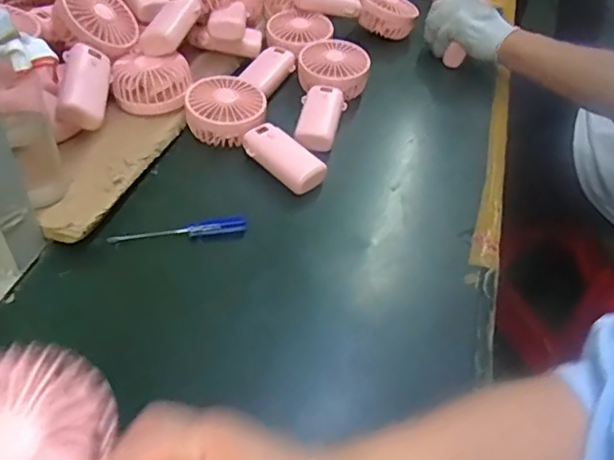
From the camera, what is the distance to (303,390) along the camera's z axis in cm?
46.9

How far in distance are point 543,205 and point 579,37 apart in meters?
0.789

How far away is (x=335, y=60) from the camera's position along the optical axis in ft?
2.263

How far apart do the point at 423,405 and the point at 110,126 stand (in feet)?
1.373

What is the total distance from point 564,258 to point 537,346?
18.7cm

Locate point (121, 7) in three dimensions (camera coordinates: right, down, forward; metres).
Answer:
(-0.208, -0.249, 0.641)

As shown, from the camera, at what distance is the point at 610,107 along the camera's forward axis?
0.675 m

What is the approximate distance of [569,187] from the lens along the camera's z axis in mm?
943

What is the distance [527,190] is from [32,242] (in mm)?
860

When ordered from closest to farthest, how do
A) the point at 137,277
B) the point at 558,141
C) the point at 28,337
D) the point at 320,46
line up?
the point at 28,337
the point at 137,277
the point at 320,46
the point at 558,141

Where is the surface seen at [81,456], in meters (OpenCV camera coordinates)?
(-0.107, 0.107, 0.271)

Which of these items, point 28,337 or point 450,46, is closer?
point 28,337

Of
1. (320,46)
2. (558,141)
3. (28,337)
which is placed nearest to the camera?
(28,337)

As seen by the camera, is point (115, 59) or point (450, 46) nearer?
point (115, 59)

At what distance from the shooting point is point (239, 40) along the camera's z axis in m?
0.716

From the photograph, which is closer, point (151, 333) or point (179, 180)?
point (151, 333)

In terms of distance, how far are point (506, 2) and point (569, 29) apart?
2.391ft

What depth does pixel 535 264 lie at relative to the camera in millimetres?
1156

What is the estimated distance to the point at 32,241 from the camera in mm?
490

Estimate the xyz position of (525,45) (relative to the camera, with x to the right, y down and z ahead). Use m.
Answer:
(0.278, -0.235, 0.728)

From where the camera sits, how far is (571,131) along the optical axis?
2.899 ft

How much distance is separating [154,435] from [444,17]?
0.651m

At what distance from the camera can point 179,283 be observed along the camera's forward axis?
0.495 meters
